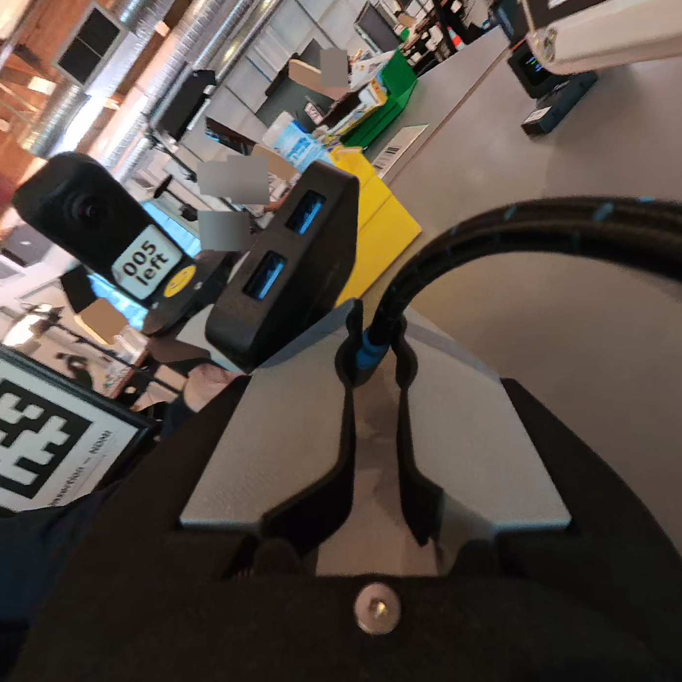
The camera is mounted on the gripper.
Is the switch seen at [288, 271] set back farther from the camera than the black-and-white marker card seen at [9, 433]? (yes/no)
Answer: No.
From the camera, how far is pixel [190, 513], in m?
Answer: Estimated at 0.068 m.
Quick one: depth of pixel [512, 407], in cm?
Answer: I'd say 8.4 cm.
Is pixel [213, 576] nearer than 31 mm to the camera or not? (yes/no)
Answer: No.
